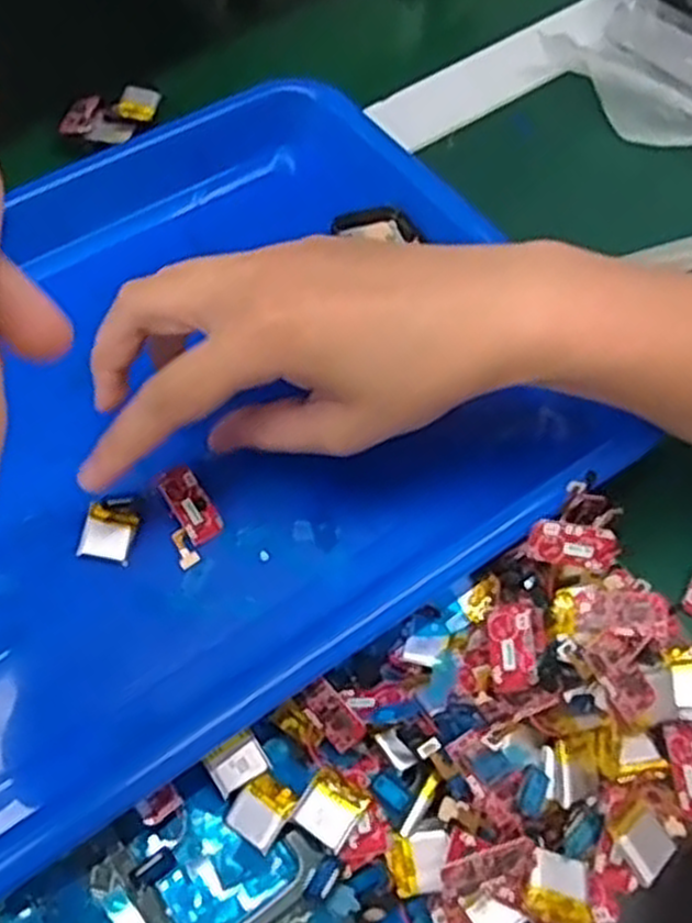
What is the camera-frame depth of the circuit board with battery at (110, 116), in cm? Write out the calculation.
Edge pixels: (58, 131), (160, 102)
Physical size parallel to the image plane ≈ 5.5 cm
Size in the image = √((160 − 58)² + (131 − 102)²) = 106 px
Focal length ≈ 870 px
Depth = focal length × physical size ÷ size in the image = 870 × 5.5 ÷ 106 = 45.1 cm
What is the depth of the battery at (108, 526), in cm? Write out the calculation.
Edge pixels: (121, 496), (101, 560)
Physical size parallel to the image plane ≈ 2.4 cm
Size in the image = √((121 − 101)² + (560 − 496)²) = 67 px
Depth = focal length × physical size ÷ size in the image = 870 × 2.4 ÷ 67 = 31.2 cm
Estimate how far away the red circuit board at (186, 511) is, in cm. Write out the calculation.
Edge pixels: (174, 468), (201, 560)
Physical size parallel to the image plane ≈ 3.5 cm
Size in the image = √((201 − 174)² + (560 − 468)²) = 96 px
Depth = focal length × physical size ÷ size in the image = 870 × 3.5 ÷ 96 = 31.7 cm
